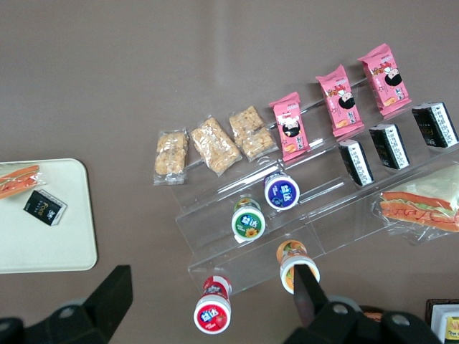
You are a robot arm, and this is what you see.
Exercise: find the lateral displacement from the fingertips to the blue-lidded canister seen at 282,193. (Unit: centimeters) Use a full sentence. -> The side-to-side move that centers the gripper on the blue-lidded canister seen at 282,193 is 8.7 centimeters to the right.
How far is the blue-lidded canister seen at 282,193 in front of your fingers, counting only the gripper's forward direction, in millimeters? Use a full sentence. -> Along the gripper's pointing direction, the blue-lidded canister seen at 282,193 lies ahead of the fingertips by 289 millimeters.
